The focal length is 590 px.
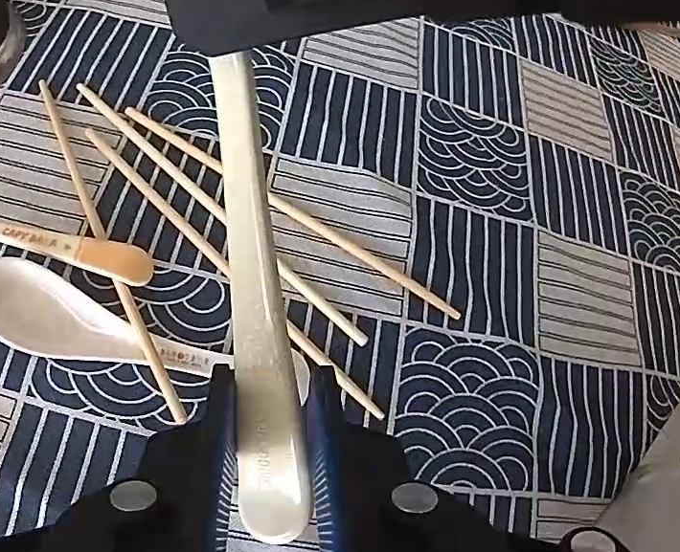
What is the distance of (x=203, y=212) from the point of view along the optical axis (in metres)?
0.26

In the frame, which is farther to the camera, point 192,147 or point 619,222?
point 619,222

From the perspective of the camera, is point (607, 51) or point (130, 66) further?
point (607, 51)

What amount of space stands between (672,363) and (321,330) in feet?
0.71

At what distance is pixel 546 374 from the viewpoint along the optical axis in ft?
0.91

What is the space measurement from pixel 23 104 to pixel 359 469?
0.856ft

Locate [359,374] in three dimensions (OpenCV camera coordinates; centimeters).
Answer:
(0.9, 4.2, 25.3)

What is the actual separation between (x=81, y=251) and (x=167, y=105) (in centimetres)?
10.1

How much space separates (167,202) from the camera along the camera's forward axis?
10.23 inches

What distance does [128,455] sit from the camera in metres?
0.21

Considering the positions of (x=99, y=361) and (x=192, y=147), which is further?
(x=192, y=147)

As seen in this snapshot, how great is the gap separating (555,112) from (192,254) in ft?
0.87

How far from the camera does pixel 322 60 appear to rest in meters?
0.33

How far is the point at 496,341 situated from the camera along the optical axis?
0.28 metres

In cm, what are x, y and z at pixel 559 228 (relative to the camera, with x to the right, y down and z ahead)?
(12.8, -2.6, 32.6)

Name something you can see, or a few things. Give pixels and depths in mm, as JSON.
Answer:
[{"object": "white soup spoon", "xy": [51, 310], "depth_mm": 209}, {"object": "blue patterned cloth", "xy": [558, 152], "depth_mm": 354}, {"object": "long white spoon", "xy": [252, 209], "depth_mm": 119}]

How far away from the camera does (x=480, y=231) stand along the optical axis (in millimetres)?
306

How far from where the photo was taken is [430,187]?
30.8cm
